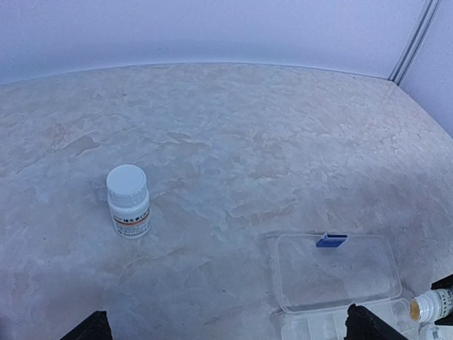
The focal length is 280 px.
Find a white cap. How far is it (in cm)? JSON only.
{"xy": [127, 185], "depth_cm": 18.7}
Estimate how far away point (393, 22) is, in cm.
54.4
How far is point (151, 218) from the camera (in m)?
0.24
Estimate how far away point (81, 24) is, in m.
0.36
